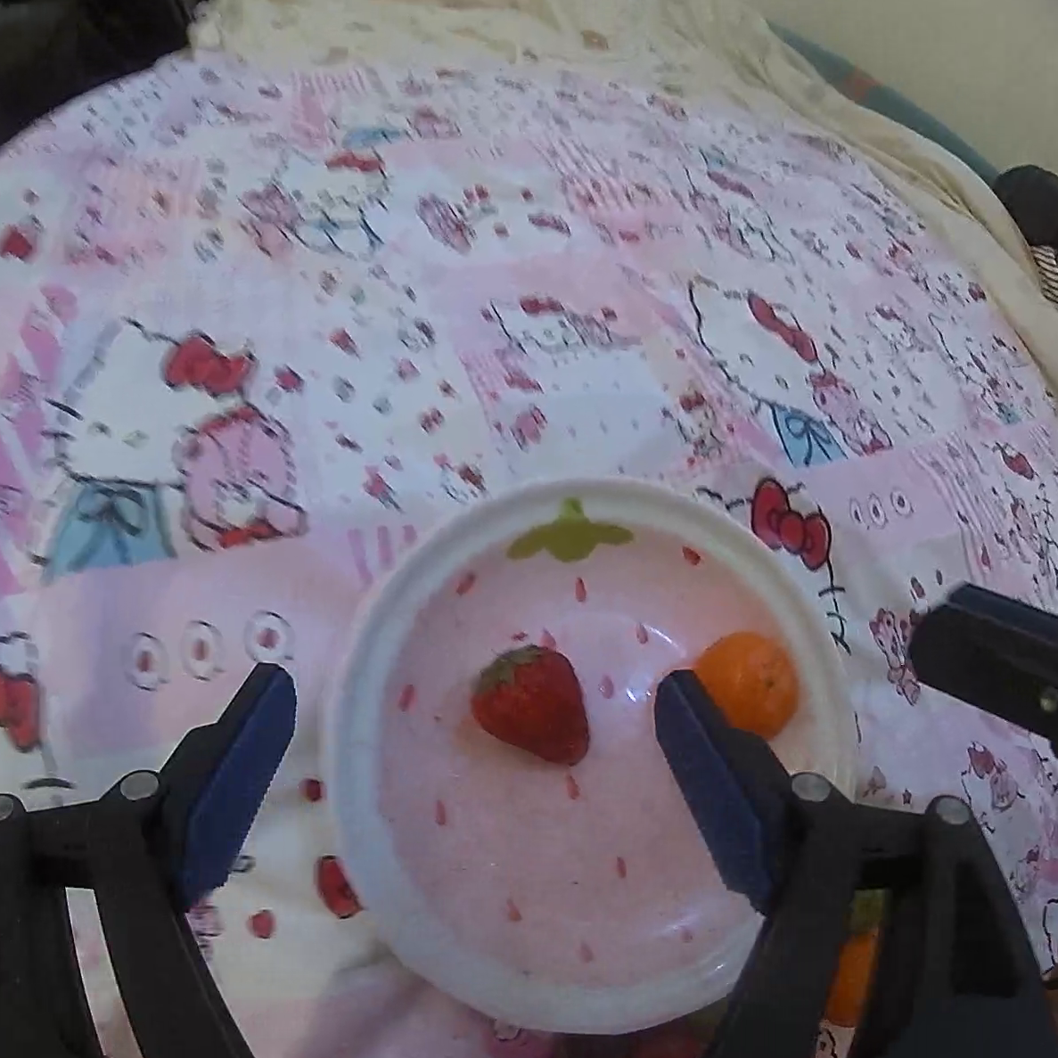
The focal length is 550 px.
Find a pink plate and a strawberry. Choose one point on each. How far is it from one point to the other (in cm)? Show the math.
Pink plate: at (566, 900), depth ≈ 15.2 cm
Strawberry: at (526, 703), depth ≈ 15.8 cm
Offset in the image plane ≈ 7.5 cm
Depth offset = 15.8 − 15.2 = 0.6 cm
Distance = √(offset in the image plane² + depth offset²) = √(7.5² + 0.6²) = 7.5 cm
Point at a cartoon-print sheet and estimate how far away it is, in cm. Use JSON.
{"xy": [229, 329], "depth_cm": 22.1}
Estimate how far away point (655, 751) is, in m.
0.184
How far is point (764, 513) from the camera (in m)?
0.220
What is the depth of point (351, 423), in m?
0.208
